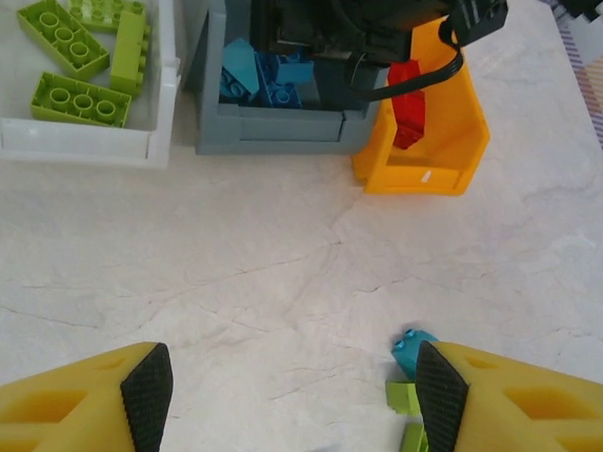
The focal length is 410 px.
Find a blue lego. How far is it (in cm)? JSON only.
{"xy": [405, 349], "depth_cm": 35.6}
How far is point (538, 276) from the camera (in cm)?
47.2
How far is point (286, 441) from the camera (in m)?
0.307
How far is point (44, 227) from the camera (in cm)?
29.2
